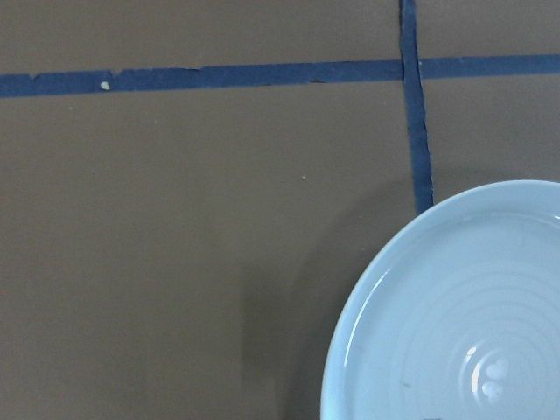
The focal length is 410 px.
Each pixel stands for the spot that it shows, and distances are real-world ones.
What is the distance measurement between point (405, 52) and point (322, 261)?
4.19 inches

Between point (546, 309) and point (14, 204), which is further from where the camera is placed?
point (546, 309)

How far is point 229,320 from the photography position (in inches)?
6.93

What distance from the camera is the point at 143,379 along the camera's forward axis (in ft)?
0.558

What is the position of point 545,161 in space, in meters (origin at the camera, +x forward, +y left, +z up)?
(0.202, -0.132, 0.025)

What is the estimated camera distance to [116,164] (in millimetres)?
172

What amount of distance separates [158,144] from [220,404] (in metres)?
0.115

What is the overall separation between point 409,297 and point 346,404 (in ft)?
0.174

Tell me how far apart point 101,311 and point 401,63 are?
17.5cm

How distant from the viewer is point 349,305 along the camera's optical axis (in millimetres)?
172

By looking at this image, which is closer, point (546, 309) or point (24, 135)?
point (24, 135)

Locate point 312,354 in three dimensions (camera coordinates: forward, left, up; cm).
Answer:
(18.0, -1.4, -6.3)

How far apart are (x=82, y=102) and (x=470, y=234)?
17.8 cm

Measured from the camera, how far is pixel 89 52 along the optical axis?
0.173 m

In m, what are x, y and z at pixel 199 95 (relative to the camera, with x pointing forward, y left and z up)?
(0.179, 0.036, 0.051)

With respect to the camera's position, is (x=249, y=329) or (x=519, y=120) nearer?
(x=249, y=329)

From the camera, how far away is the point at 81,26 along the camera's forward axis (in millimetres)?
173

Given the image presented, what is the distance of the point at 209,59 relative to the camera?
0.180m

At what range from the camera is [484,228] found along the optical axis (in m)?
0.183

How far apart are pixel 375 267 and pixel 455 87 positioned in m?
0.098

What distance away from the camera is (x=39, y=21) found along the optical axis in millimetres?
170
